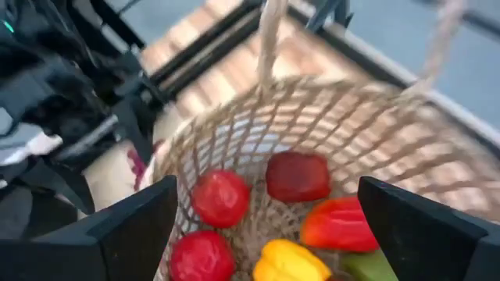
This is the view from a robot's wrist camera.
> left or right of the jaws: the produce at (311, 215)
right
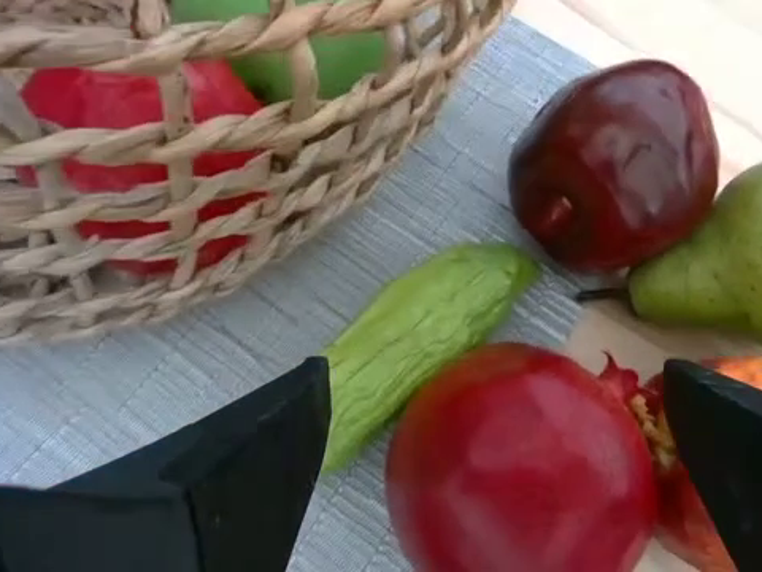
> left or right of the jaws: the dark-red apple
right
